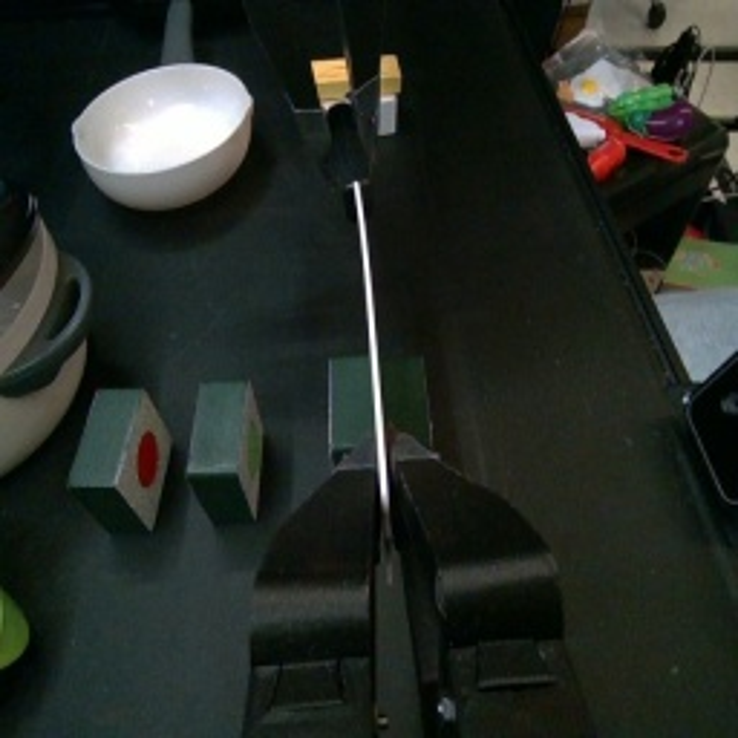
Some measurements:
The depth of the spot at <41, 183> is 34 centimeters.
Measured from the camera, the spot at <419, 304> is 28 centimeters away.
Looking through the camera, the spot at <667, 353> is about 25 centimeters away.
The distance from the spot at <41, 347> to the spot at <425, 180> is 25 centimeters.
